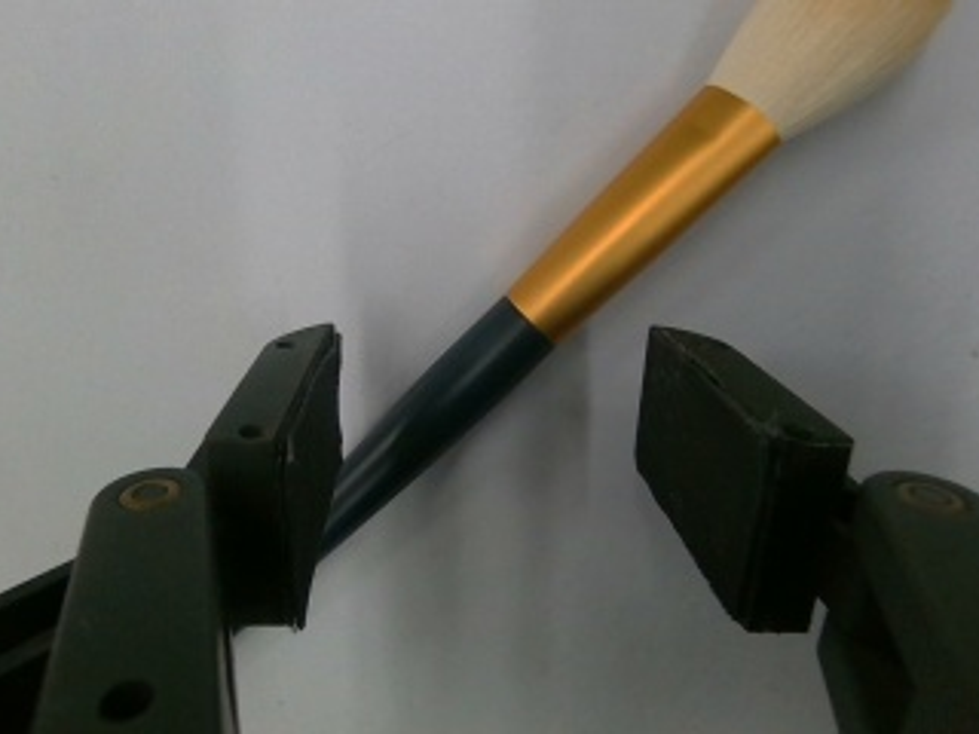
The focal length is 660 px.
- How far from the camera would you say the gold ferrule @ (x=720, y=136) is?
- 10.2 cm.
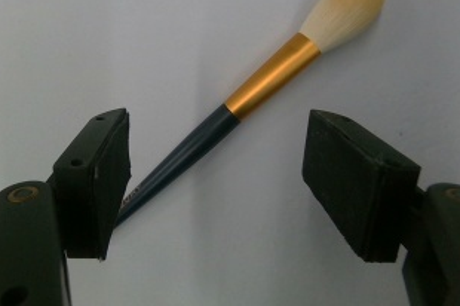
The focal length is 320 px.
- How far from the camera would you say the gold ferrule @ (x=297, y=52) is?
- 14.0 cm.
